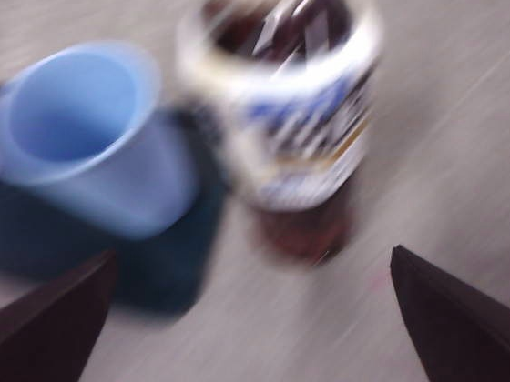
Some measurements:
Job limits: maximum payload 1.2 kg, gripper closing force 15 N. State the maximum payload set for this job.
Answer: The maximum payload is 1.2 kg.
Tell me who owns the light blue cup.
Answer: I can't tell from the photo who owns the light blue cup.
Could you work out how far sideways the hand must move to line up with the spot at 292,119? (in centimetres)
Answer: Right 1.0 cm.
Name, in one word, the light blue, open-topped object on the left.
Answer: Cup
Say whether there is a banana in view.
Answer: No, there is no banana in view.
